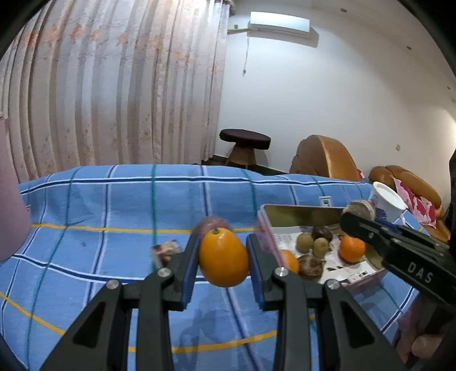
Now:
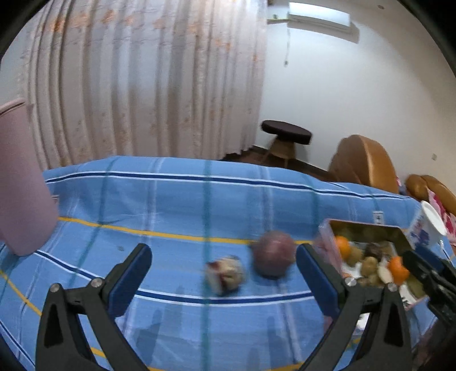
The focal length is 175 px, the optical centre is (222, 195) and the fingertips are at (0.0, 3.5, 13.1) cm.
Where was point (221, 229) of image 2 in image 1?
[167, 222]
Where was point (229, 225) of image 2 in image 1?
[174, 218]
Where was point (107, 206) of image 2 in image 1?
[72, 210]
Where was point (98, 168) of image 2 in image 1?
[63, 177]
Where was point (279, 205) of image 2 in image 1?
[217, 197]
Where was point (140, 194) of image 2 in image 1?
[98, 197]
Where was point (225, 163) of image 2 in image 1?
[169, 165]
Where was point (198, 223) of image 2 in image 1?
[148, 218]
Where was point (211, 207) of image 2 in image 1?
[157, 203]
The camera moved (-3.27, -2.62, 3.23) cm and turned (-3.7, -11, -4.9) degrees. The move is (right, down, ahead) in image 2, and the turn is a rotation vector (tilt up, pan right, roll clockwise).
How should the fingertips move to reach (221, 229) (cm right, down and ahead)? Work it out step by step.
In image 1: (167, 222)
Lens distortion: small
With the camera's turn undone = (167, 222) rotated by (3.7, 11, 4.9) degrees = (201, 206)
Parallax in y = 206 - 229 = -23 px
Pixels from centre = 206 - 195 = 11 px
Depth = (focal length * move down - pixels from centre * move ahead) / parallax = (175 * (-2.62) - 11 * 3.23) / (-23) = (-458.5 - 35.53) / (-23) = -494.03 / (-23) = 21.5 cm
Right of the camera = (x - centre x) * depth / focal length = (221 - 222) * 21.5 / 175 = -0.1 cm
Down from the camera = (y - centre y) * depth / focal length = (229 - 195) * 21.5 / 175 = 4.2 cm
From the fingertips = (right, down, depth) - fingertips = (-0.1, 4.2, 21.5) - (0.0, 3.5, 13.1) = (-0.1, 0.7, 8.4) cm
Between the fingers? no
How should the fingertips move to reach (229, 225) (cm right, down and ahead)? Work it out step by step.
In image 1: (174, 218)
Lens distortion: small
With the camera's turn undone = (174, 218) rotated by (3.7, 11, 4.9) degrees = (208, 203)
Parallax in y = 203 - 225 = -22 px
Pixels from centre = 203 - 195 = 8 px
Depth = (focal length * move down - pixels from centre * move ahead) / parallax = (175 * (-2.62) - 8 * 3.23) / (-22) = (-458.5 - 25.84) / (-22) = -484.34 / (-22) = 22.0 cm
Right of the camera = (x - centre x) * depth / focal length = (229 - 222) * 22.0 / 175 = 0.9 cm
Down from the camera = (y - centre y) * depth / focal length = (225 - 195) * 22.0 / 175 = 3.8 cm
From the fingertips = (right, down, depth) - fingertips = (0.9, 3.8, 22.0) - (0.0, 3.5, 13.1) = (0.9, 0.3, 8.9) cm
Between the fingers? no
